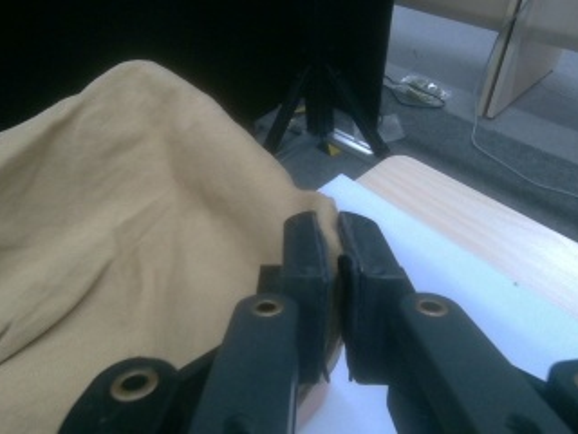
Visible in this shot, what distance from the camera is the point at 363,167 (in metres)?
1.46

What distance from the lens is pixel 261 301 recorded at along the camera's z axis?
7.0cm

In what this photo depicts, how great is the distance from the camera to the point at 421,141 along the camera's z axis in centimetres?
153.4

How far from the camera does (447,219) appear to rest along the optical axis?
40.1 centimetres

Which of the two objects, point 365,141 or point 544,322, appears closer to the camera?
point 544,322

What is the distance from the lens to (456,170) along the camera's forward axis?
4.627 feet

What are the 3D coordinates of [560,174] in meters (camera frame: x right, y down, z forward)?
(0.956, -0.149, 1.362)

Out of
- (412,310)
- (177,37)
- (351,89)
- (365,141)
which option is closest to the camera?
(412,310)

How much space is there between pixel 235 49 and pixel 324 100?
38.9 centimetres

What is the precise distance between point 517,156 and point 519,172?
0.305 feet

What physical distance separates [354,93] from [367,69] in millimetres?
111

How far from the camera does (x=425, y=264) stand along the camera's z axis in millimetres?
342

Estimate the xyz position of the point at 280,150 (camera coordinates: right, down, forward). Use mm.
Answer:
(-31, -259, 1544)

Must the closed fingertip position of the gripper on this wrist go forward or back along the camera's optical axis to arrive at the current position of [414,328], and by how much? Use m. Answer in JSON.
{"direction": "back", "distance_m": 0.049}

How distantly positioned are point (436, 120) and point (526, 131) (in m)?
0.34

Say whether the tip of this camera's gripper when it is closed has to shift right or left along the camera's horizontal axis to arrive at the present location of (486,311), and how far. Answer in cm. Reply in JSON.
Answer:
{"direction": "right", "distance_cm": 14.6}

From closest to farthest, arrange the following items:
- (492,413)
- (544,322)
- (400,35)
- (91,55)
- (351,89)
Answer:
(492,413), (544,322), (91,55), (351,89), (400,35)

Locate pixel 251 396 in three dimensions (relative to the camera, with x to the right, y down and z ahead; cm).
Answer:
(-0.5, 2.3, 5.0)

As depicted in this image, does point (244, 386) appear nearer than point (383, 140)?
Yes

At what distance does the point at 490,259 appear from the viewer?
364 millimetres

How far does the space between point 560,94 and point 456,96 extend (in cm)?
44.4

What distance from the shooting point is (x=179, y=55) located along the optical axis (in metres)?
1.10

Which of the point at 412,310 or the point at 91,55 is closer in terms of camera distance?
the point at 412,310

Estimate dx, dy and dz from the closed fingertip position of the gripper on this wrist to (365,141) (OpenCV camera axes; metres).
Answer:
(0.285, -0.294, 1.391)

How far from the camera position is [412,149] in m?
1.51

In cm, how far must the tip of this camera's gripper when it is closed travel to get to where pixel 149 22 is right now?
106.5

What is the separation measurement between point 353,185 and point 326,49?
40.85 inches
